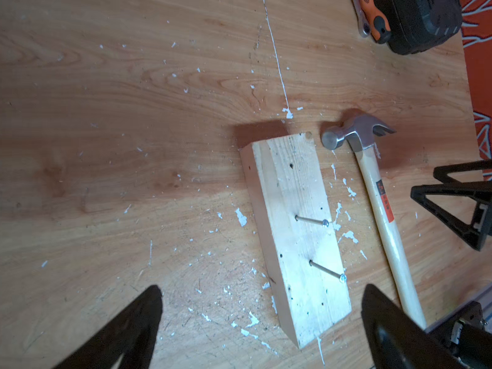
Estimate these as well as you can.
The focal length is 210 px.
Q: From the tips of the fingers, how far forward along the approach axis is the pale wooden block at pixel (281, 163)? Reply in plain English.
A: To be level with the pale wooden block at pixel (281, 163), the gripper must still advance 13.9 centimetres.
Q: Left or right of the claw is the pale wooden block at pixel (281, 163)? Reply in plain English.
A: Compared with the jaws, the pale wooden block at pixel (281, 163) is off to the right.
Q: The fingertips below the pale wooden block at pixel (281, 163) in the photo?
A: Yes.
